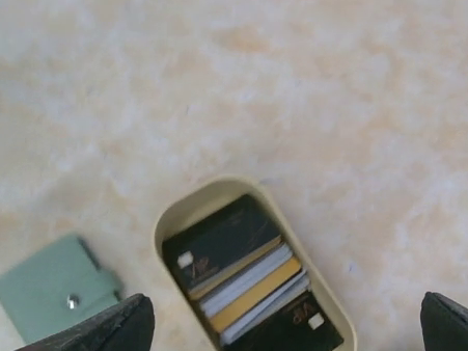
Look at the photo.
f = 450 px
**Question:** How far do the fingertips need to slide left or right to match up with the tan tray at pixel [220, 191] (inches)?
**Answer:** 2.4in left

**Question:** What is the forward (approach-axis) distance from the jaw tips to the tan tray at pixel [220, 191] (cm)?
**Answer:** approx. 19.7cm

